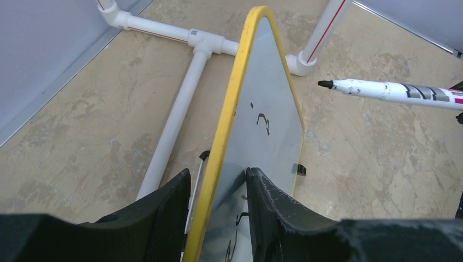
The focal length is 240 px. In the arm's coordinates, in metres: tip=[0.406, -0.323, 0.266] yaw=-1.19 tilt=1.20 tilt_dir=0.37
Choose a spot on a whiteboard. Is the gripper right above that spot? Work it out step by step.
Whiteboard: pixel (266, 135)
Spot straight below the gripper: (222, 171)
Error right in the image ≈ 0.033 m
Error up in the image ≈ 0.033 m
Image right, in the arm's axes = (cos(yaw), sin(yaw)) = (cos(-1.19), sin(-1.19)) = (0.372, -0.928)
Image up, in the arm's axes = (-sin(yaw), cos(yaw)) = (0.928, 0.372)
Move = error right * image right + error up * image up = 0.033 * (0.372, -0.928) + 0.033 * (0.928, 0.372) = (0.043, -0.018) m
Goal = tip + move = (0.406, -0.323) + (0.043, -0.018) = (0.449, -0.341) m
Length of the move = sqrt(0.043^2 + (-0.018)^2) = 0.047 m
Lined up (within 0.02 m)? 0.047 >= 0.02, so no
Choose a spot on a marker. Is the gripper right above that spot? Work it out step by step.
Marker: pixel (407, 94)
Spot straight below the gripper: (222, 171)
Error right in the image ≈ 0.095 m
Error up in the image ≈ 0.032 m
Image right, in the arm's axes = (cos(yaw), sin(yaw)) = (cos(-1.19), sin(-1.19)) = (0.372, -0.928)
Image up, in the arm's axes = (-sin(yaw), cos(yaw)) = (0.928, 0.372)
Move = error right * image right + error up * image up = 0.095 * (0.372, -0.928) + 0.032 * (0.928, 0.372) = (0.065, -0.076) m
Goal = tip + move = (0.406, -0.323) + (0.065, -0.076) = (0.471, -0.399) m
Length of the move = sqrt(0.065^2 + (-0.076)^2) = 0.100 m
Lined up (within 0.02 m)? 0.100 >= 0.02, so no
